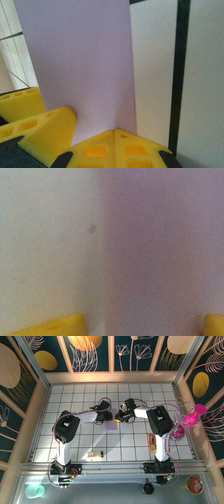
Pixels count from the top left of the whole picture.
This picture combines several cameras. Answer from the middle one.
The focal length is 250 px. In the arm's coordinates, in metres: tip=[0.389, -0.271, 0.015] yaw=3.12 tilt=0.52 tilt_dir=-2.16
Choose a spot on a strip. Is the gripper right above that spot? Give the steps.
Strip: pixel (191, 221)
Spot straight below the gripper: (138, 319)
Gap right in the picture ~ 0.023 m
Gap up in the picture ~ 0.040 m
Picture right, in the arm's axes = (cos(yaw), sin(yaw)) = (cos(3.12), sin(3.12)) = (-1.000, 0.022)
Picture up, in the arm's axes = (-sin(yaw), cos(yaw)) = (-0.022, -1.000)
Move = gap right * picture right + gap up * picture up = 0.023 * (-1.000, 0.022) + 0.040 * (-0.022, -1.000) = (-0.024, -0.039) m
Target = tip + move = (0.389, -0.271) + (-0.024, -0.039) = (0.365, -0.310) m
Distance to move = sqrt((-0.024)**2 + (-0.039)**2) = 0.046 m
Lined up (within 0.02 m)? 0.046 >= 0.02, so no
